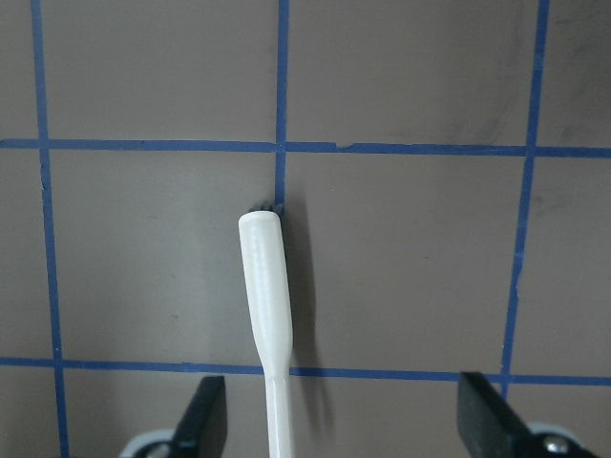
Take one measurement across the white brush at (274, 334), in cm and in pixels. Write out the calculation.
Physical span ≈ 3.4 cm
Opposite edges: (254, 337), (291, 332)
Span in the image = √((291 − 254)² + (337 − 332)²) = 37 px
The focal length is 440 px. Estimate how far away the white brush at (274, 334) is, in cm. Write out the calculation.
Depth = focal length × physical span / span in the image = 440 × 3.4 / 37 = 40.4 cm
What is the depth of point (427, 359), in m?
0.47
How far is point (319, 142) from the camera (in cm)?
43.6
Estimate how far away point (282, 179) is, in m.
0.44
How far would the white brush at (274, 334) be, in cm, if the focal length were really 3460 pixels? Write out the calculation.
Depth = focal length × physical span / span in the image = 3460 × 3.4 / 37 = 317.9 cm
